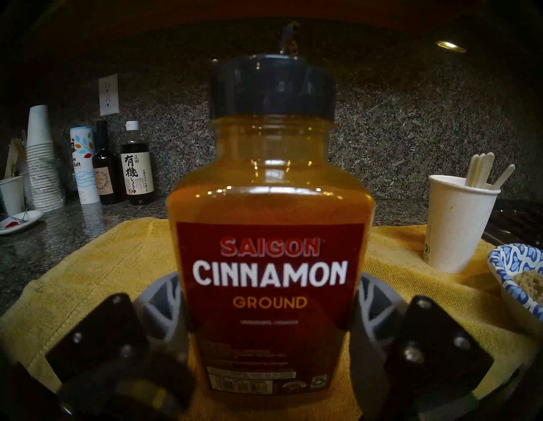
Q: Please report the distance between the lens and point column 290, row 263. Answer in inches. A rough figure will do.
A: Roughly 3 inches.
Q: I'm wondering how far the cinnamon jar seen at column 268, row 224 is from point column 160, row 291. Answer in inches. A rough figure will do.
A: Roughly 2 inches.
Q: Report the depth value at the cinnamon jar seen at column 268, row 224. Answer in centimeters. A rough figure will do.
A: Roughly 7 centimeters.
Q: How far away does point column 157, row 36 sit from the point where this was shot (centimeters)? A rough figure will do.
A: Roughly 44 centimeters.
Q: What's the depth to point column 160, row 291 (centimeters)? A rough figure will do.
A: Roughly 8 centimeters.
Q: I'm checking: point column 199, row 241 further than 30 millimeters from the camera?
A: Yes.
